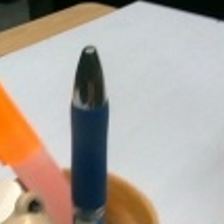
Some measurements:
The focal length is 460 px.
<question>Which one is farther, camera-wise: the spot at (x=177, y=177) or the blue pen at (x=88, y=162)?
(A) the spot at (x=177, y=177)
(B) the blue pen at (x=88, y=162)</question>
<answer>A</answer>
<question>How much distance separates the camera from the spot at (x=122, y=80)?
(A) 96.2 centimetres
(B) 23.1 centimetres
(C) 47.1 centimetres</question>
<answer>C</answer>
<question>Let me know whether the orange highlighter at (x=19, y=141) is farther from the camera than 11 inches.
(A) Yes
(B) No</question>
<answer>B</answer>
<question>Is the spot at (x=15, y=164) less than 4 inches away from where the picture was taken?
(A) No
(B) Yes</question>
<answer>A</answer>
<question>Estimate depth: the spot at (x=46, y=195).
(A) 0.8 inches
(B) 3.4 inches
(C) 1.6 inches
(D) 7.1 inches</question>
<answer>D</answer>
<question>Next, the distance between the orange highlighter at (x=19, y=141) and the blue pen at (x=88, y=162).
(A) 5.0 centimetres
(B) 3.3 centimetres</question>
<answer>A</answer>
